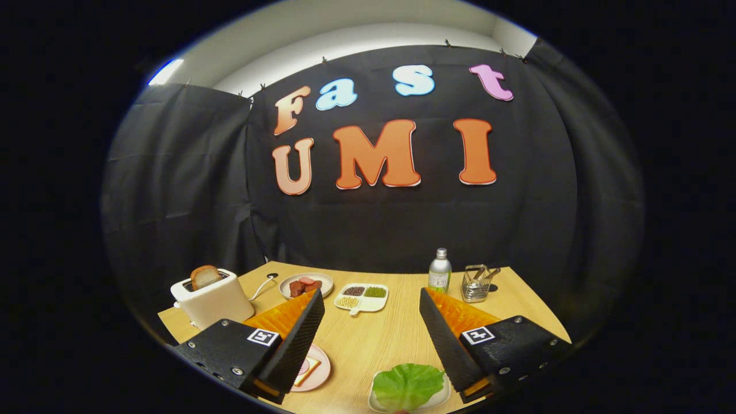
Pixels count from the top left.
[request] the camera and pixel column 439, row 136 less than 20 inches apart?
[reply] Nope.
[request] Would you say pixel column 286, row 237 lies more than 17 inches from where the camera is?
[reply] Yep.
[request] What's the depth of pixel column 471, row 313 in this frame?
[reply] 3.7 inches.
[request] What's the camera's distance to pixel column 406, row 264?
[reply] 31.0 inches.
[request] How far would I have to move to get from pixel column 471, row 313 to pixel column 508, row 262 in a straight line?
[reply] 30.7 inches.
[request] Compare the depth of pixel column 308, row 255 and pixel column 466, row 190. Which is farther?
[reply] Pixel column 308, row 255.
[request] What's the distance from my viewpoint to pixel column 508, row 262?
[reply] 25.4 inches.
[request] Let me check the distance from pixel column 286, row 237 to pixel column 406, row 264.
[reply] 28.2 inches.
